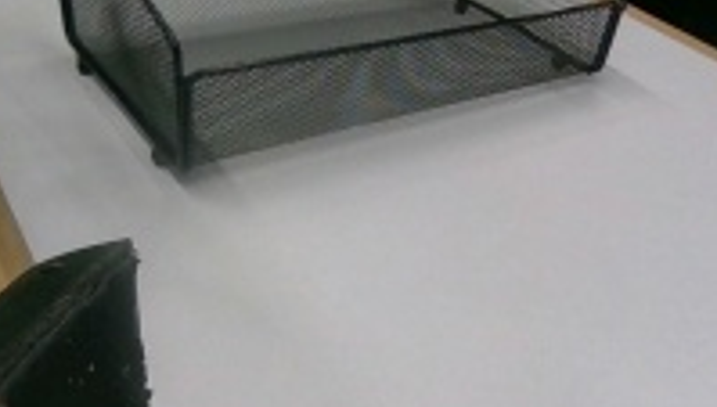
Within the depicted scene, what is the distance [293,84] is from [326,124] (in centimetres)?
4.1

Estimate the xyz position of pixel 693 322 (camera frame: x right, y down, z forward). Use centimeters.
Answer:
(14.8, 5.3, 34.1)

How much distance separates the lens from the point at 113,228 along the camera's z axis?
0.36m

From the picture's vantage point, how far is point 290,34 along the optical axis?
1.827 ft

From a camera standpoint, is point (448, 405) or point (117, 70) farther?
point (117, 70)

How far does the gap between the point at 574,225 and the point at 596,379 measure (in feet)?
0.35

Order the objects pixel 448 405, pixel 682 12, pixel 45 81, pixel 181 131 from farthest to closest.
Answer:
1. pixel 682 12
2. pixel 45 81
3. pixel 181 131
4. pixel 448 405

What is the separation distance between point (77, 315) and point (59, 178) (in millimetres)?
332

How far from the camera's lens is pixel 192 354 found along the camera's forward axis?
0.30m

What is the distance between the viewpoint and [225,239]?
14.09 inches

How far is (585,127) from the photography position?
1.587ft

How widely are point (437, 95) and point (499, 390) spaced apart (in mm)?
218

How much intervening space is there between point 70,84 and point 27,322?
0.42 metres

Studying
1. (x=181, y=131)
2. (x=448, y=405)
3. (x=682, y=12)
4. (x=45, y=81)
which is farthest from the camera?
(x=682, y=12)

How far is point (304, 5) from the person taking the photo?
1.938 ft

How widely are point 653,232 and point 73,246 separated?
0.920 feet

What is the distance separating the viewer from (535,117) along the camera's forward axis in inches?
19.12

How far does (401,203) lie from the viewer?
0.40 m

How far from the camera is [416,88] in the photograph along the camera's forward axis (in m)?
0.45

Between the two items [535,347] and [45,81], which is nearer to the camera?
[535,347]

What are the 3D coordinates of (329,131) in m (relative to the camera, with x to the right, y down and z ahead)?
(-0.016, -0.039, 0.438)

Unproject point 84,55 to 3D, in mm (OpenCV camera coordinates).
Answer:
(-160, -86, 464)

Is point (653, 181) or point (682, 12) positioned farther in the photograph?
point (682, 12)
